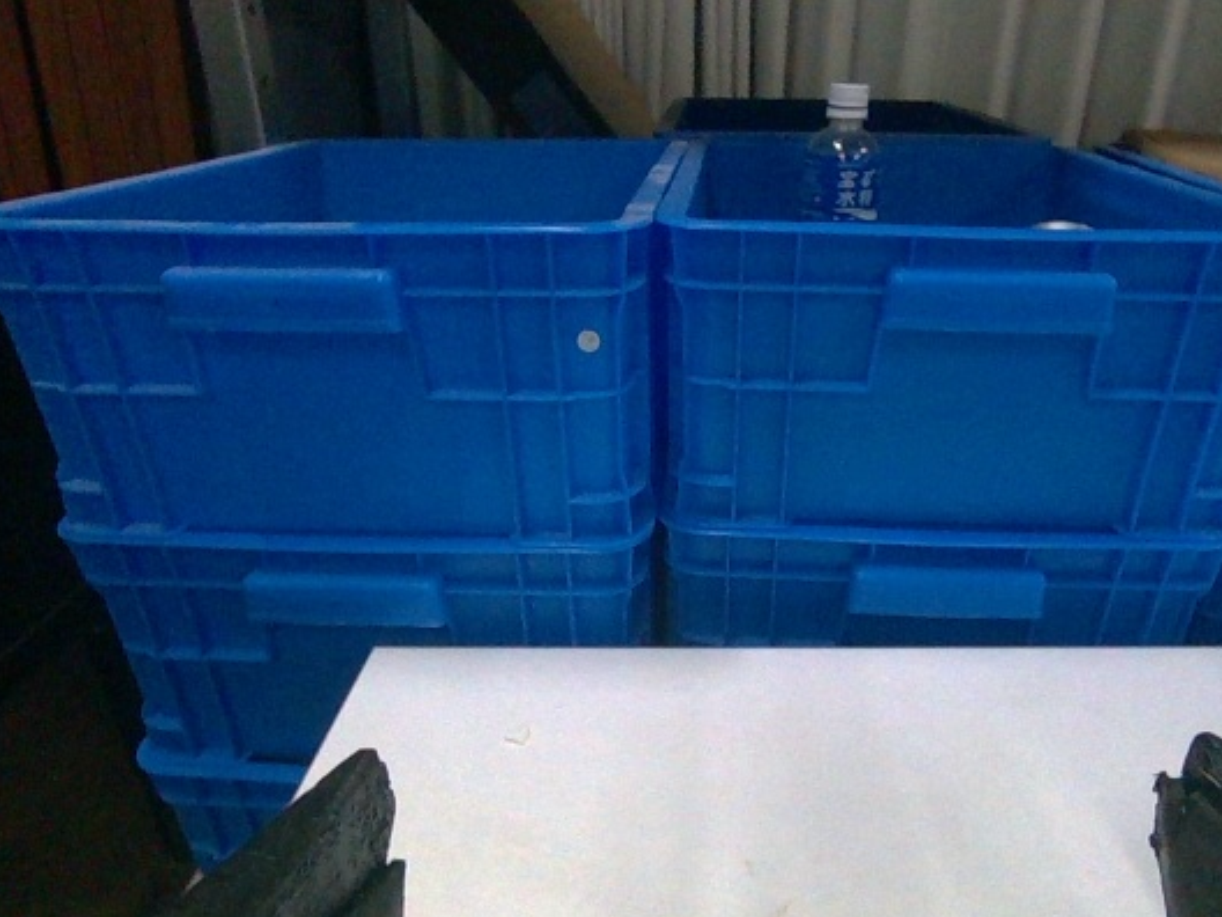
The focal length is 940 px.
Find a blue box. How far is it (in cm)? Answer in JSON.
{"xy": [325, 334], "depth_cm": 42.4}
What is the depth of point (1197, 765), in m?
0.095
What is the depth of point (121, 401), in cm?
44.7
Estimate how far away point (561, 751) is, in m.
0.432
